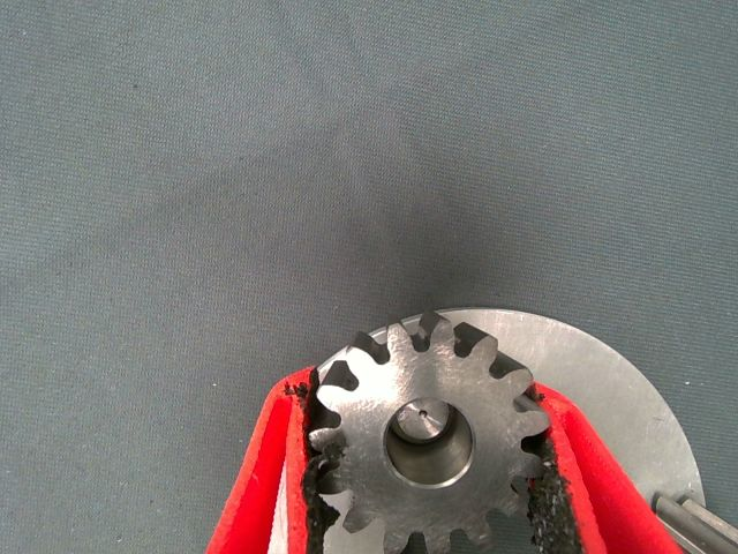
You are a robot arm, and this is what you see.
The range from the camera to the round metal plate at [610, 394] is 12.8 centimeters.
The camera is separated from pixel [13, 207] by 11.6 centimeters.
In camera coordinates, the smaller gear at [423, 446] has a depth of 8.6 centimeters.
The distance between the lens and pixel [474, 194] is 13.0 centimeters.
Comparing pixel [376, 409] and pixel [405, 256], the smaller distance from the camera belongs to pixel [376, 409].
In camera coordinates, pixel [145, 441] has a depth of 12.1 centimeters.
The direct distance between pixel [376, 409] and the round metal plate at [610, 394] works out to 8.6 centimeters.
